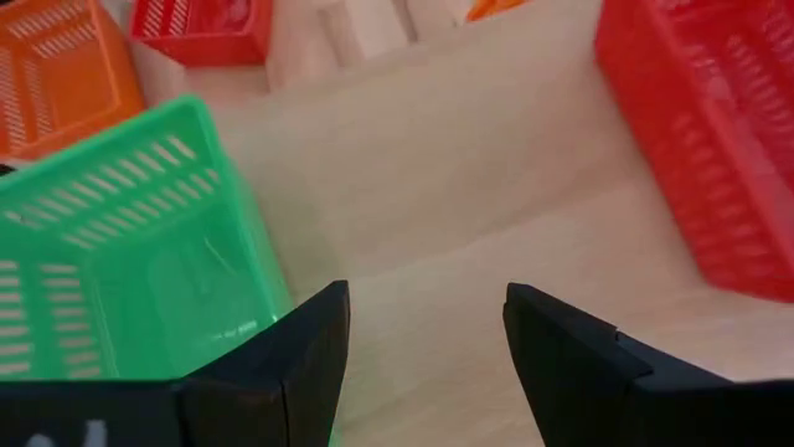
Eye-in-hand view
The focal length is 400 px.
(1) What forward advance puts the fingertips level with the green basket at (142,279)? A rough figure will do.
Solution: roughly 3 in
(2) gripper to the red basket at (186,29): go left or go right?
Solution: left
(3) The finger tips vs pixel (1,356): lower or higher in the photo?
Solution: higher
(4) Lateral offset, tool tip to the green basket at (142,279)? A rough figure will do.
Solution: 5 in left
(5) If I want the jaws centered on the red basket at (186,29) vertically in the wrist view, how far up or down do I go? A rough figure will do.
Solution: 4 in up
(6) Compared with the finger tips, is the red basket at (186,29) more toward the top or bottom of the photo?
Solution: top
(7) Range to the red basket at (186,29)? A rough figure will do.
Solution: roughly 15 in
